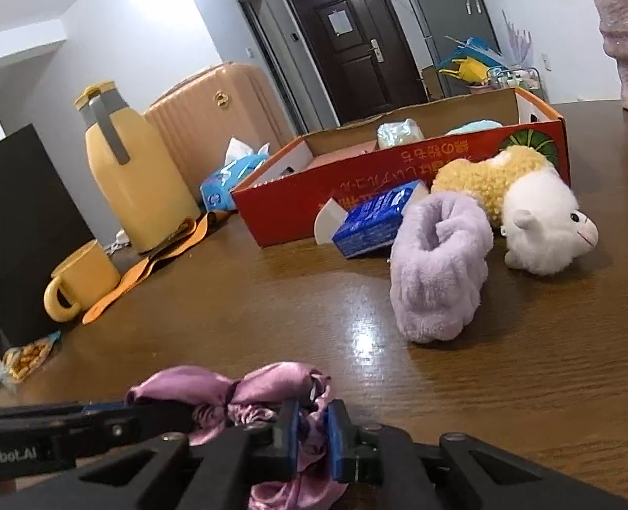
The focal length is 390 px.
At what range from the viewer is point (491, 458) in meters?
0.07

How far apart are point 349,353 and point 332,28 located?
16.416 ft

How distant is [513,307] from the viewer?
0.20 m

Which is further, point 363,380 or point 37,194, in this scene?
point 37,194

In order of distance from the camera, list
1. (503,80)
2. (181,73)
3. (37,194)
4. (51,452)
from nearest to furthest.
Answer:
(51,452) < (37,194) < (503,80) < (181,73)

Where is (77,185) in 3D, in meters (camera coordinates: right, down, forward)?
(-2.528, -0.850, 3.580)

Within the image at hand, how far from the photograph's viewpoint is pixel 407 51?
417.0 centimetres

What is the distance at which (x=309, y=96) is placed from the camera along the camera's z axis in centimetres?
428.7

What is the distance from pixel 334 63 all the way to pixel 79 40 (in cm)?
300.4

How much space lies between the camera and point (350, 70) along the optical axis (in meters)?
4.49

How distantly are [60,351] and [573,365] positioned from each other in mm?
553

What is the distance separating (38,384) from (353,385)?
416 millimetres

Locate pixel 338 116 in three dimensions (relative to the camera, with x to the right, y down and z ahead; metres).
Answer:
(0.321, -1.831, 4.834)

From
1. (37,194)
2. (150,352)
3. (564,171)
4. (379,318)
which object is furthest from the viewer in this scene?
(37,194)

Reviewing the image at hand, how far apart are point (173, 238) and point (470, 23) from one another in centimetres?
295.0

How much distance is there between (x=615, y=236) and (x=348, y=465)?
0.26 metres

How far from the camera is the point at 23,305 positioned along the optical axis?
467 mm

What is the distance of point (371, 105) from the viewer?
466.1 cm

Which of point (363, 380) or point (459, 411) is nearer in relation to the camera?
point (459, 411)

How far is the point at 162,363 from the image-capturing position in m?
0.30

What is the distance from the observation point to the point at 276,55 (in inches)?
149.09

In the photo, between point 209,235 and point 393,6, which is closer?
point 209,235

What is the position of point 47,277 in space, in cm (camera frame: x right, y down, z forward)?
(-43.1, 1.8, 51.9)
